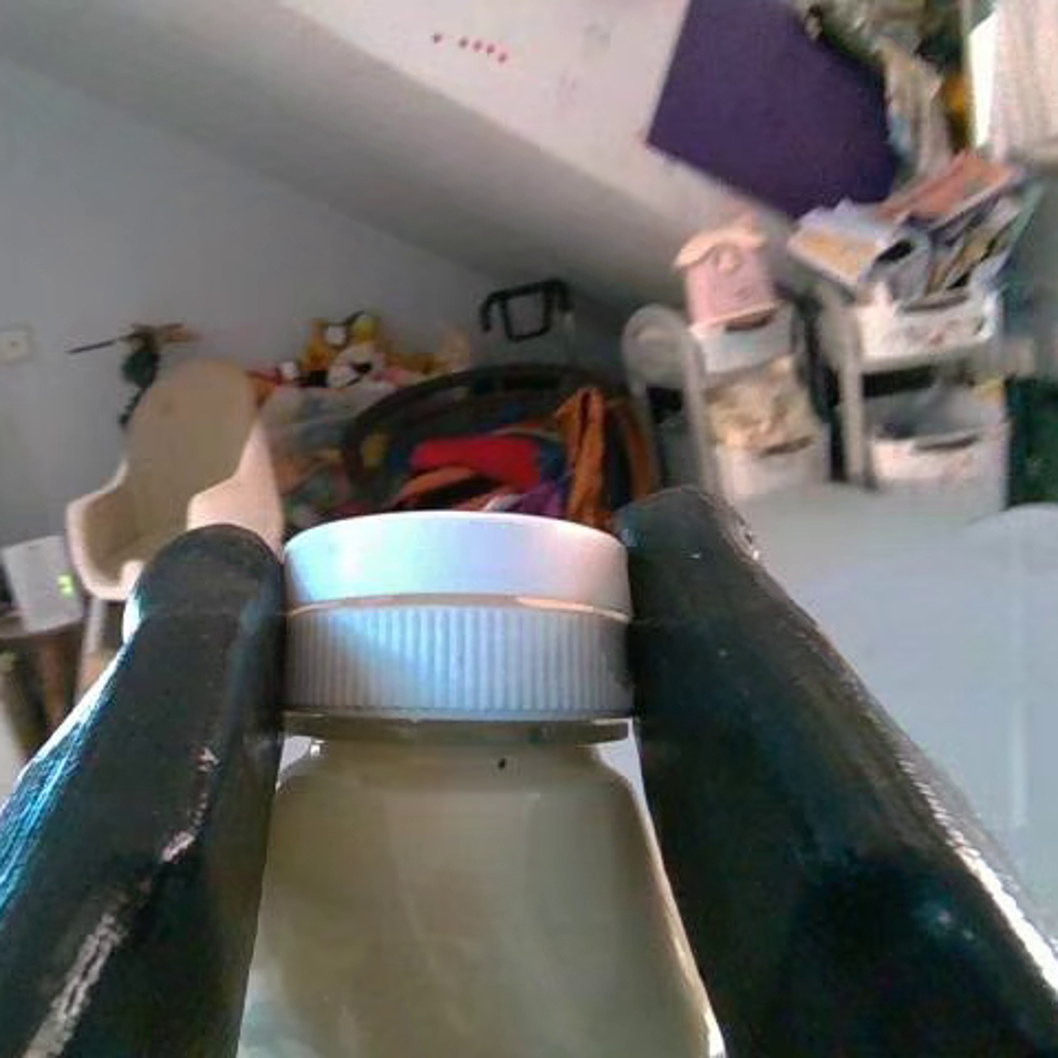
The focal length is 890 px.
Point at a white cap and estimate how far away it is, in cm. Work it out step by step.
Location: (426, 616)
Opposite edges: (287, 616), (629, 616)
Size in pixels = 629 - 287 = 342 px
Real size: about 3.4 cm
Depth = focal length * real size / size in pixels = 890 * 3.4 / 342 = 8.8 cm
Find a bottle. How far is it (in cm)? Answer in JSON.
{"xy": [470, 904], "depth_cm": 7.9}
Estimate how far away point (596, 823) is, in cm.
8.2
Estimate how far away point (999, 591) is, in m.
0.46
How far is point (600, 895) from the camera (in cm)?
8.1
